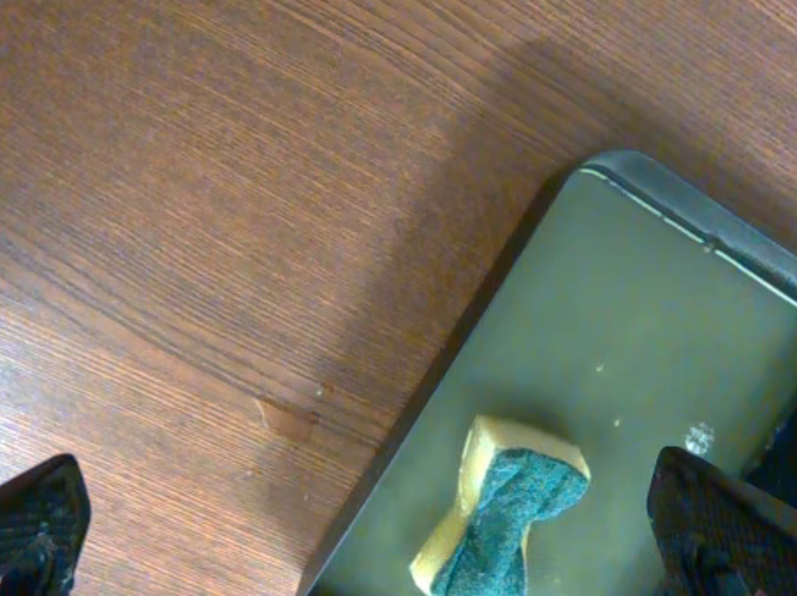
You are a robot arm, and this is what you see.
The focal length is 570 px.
Which way is the sponge from the fingertips, left or right, and how far in cm?
right 6.8 centimetres
How far should I advance the hand so its fingertips are level with the sponge in cm?
12.0 centimetres
